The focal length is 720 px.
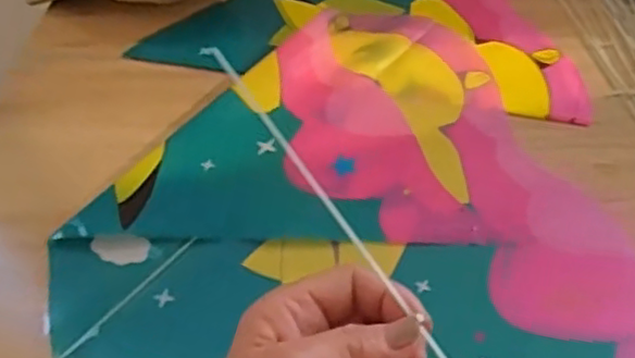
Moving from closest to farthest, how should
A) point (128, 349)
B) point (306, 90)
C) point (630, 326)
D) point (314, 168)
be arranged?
point (630, 326) → point (128, 349) → point (314, 168) → point (306, 90)

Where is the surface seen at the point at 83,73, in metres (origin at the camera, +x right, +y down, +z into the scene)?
(-0.262, -0.119, 0.851)

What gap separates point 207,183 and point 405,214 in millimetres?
192

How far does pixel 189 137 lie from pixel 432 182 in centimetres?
24.5

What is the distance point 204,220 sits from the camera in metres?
0.670

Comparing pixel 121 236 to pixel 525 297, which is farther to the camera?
pixel 121 236

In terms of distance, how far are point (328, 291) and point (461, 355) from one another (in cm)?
25.3

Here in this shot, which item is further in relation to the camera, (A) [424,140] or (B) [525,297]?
(A) [424,140]

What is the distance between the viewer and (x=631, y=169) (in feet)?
2.104

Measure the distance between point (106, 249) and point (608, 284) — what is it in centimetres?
43.6

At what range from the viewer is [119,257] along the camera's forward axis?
0.658 metres

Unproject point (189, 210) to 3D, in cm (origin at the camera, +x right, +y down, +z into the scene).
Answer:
(-11.5, 2.9, 67.6)

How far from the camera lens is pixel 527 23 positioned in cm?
80.8

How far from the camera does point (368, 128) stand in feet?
2.366

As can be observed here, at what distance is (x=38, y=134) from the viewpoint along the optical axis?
0.817m

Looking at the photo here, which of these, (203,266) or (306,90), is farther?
(306,90)

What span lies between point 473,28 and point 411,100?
0.136 meters

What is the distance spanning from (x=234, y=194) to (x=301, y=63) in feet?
0.580

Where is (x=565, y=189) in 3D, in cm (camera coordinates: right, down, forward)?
(22.8, 1.0, 64.1)

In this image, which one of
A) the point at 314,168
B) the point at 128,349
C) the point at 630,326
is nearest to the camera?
the point at 630,326

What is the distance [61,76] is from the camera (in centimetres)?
84.2

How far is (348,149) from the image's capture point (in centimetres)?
70.6

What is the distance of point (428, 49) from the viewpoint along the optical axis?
0.780m
